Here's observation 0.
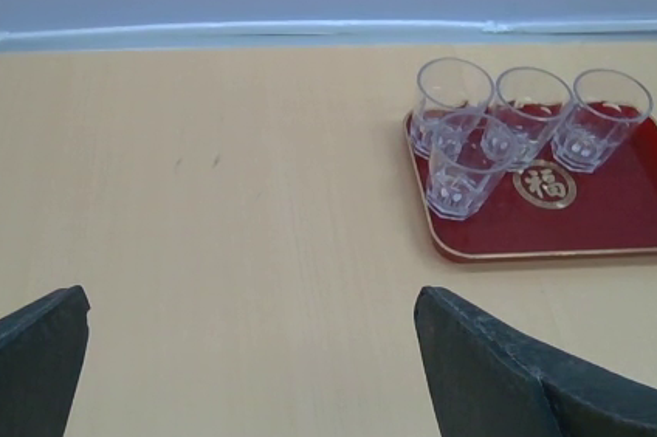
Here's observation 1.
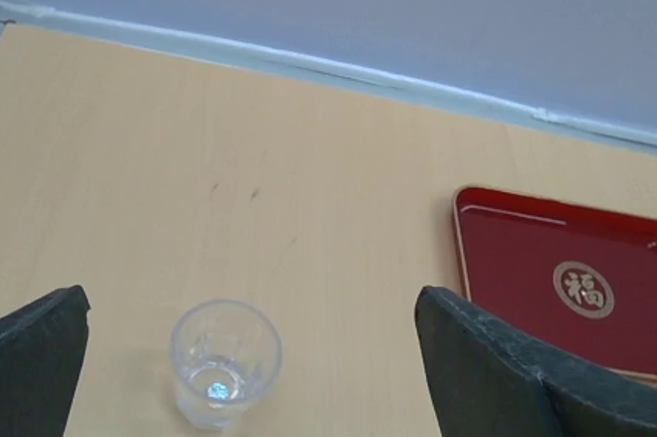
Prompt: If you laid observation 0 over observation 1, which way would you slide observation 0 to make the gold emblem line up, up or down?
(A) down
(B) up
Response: (A) down

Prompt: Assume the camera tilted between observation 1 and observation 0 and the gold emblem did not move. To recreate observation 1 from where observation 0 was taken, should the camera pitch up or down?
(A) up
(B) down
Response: (A) up

